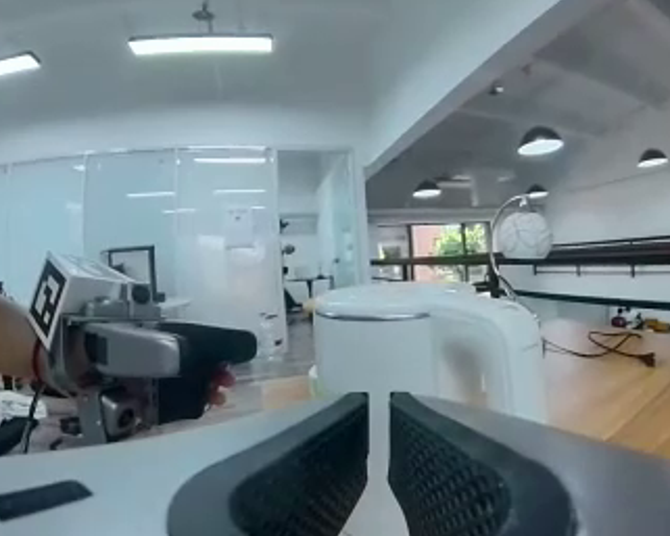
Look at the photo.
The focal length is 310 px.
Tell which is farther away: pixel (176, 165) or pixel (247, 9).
pixel (176, 165)
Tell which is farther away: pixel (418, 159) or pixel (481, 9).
pixel (418, 159)
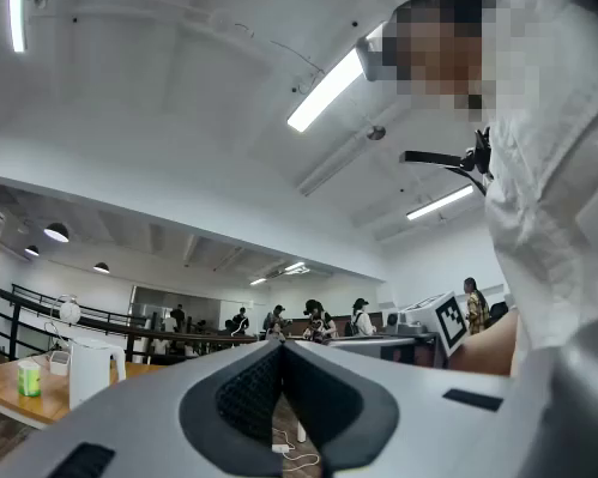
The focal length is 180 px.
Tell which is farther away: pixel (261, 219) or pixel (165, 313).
pixel (165, 313)
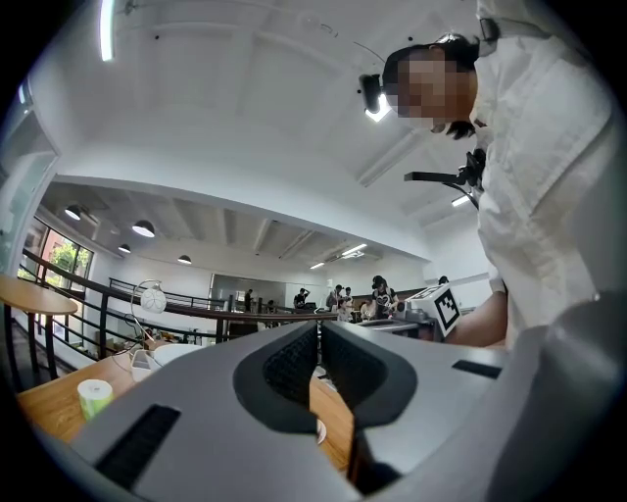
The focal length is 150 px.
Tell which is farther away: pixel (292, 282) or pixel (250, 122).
pixel (292, 282)
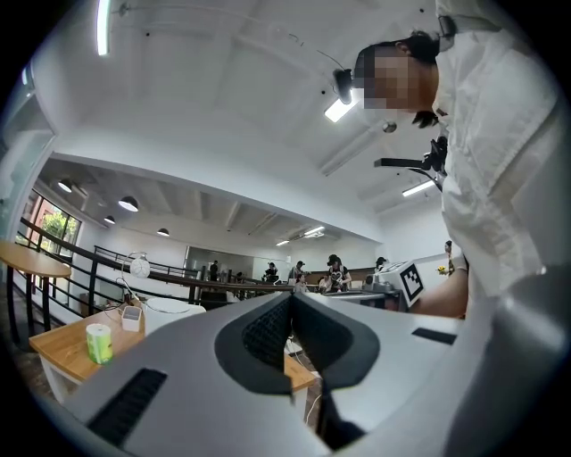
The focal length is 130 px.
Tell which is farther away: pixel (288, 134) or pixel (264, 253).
pixel (264, 253)
